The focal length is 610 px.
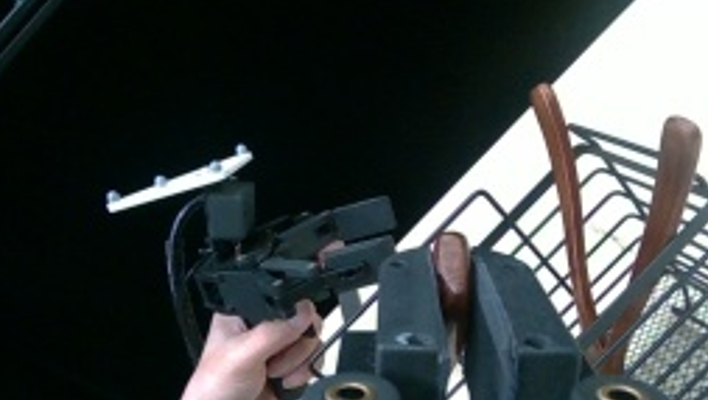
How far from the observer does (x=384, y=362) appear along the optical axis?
2.93 inches

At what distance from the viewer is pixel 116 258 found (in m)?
1.094

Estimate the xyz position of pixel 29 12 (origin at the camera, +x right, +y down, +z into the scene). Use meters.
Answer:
(-0.435, -0.250, 0.865)

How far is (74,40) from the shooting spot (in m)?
0.937

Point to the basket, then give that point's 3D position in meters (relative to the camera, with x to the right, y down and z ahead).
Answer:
[695, 323], at (0.178, 0.064, 0.302)

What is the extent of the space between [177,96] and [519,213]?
842mm

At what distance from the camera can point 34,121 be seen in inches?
38.07

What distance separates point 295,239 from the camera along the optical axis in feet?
1.296

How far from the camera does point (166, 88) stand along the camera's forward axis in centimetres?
100.5

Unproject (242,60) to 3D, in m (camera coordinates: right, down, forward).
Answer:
(-0.179, -0.224, 1.018)

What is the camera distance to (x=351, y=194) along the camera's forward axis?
1151mm

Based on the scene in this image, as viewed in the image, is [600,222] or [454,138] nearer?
[600,222]

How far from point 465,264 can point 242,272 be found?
0.819ft

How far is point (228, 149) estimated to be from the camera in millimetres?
1072

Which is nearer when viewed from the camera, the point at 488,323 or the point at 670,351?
the point at 488,323

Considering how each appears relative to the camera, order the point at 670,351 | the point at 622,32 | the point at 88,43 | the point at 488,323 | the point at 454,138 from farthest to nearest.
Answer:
the point at 454,138 → the point at 88,43 → the point at 622,32 → the point at 670,351 → the point at 488,323

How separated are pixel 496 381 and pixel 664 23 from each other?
1.668ft

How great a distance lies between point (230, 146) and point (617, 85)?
720mm
